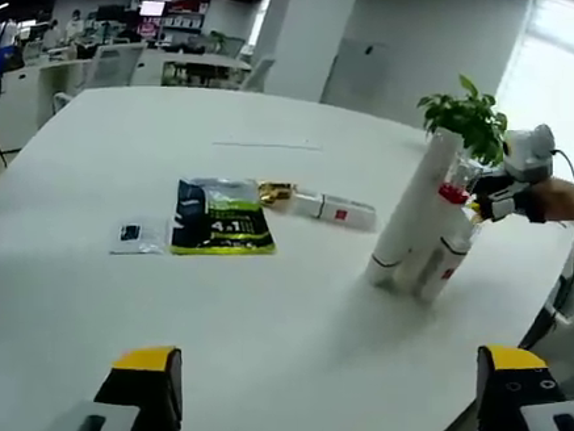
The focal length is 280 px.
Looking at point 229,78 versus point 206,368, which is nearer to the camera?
point 206,368

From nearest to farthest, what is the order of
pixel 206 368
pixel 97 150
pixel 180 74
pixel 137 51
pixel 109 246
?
1. pixel 206 368
2. pixel 109 246
3. pixel 97 150
4. pixel 137 51
5. pixel 180 74

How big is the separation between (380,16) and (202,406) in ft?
13.404

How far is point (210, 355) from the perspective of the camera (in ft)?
0.645

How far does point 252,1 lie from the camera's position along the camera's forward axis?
507.2 cm

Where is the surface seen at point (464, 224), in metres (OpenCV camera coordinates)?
(0.174, 0.008, 0.235)

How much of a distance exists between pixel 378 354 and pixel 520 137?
32.1 cm

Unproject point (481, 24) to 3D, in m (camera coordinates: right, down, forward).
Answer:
(1.832, -1.979, 1.770)

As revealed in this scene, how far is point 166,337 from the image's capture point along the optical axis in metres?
0.199

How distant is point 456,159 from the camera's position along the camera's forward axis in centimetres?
24.4

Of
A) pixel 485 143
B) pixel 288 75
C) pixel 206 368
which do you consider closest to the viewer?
pixel 206 368

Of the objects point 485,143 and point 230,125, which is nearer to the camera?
point 230,125

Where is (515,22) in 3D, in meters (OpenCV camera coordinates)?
(2.033, -1.892, 1.449)

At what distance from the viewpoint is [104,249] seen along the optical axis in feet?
0.836

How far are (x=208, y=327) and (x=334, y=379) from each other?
114 millimetres

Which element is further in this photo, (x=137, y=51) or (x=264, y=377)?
(x=137, y=51)

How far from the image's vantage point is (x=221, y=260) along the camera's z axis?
0.942 ft

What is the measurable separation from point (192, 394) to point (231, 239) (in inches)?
7.17

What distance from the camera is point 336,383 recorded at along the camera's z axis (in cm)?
19.5

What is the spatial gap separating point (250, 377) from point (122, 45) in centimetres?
191.7

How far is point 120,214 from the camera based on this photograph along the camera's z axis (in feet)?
1.001

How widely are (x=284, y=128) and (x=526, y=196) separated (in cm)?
61.1

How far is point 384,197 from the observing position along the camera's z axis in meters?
0.514
